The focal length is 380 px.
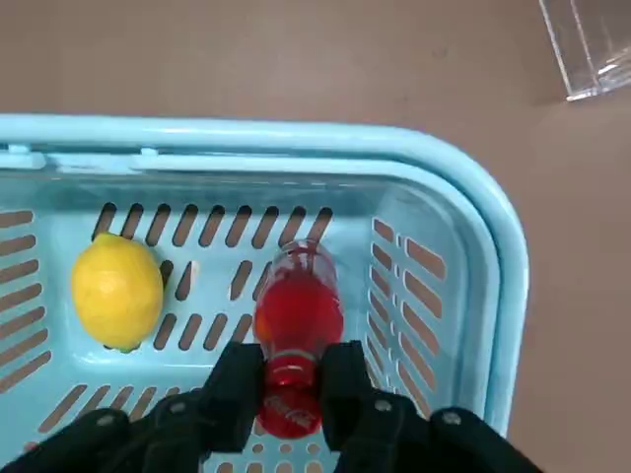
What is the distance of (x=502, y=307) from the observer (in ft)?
0.472

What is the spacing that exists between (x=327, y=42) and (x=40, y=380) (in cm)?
34.2

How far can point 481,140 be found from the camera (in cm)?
30.4

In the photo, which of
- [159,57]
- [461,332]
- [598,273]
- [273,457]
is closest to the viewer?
[461,332]

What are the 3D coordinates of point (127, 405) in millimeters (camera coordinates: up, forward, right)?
(-129, 295, -149)

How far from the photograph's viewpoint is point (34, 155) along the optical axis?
0.431 ft

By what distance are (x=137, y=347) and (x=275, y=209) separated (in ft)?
0.564

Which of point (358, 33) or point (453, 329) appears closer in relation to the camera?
point (453, 329)

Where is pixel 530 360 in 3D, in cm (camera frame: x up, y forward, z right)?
(-10.9, 34.6, 19.4)

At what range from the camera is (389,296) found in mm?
254

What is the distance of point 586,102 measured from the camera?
0.983 ft

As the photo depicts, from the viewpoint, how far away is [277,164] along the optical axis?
0.426ft

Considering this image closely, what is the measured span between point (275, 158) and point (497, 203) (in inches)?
3.11

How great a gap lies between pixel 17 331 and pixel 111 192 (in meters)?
0.122

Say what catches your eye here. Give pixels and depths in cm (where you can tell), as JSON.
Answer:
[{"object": "basket", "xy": [297, 134], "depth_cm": 12.6}, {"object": "lemon", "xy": [116, 290], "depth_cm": 26.2}, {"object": "bottle", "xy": [298, 310]}]

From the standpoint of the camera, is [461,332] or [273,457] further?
[273,457]

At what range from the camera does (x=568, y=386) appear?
0.352m

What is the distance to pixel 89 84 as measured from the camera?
0.288m
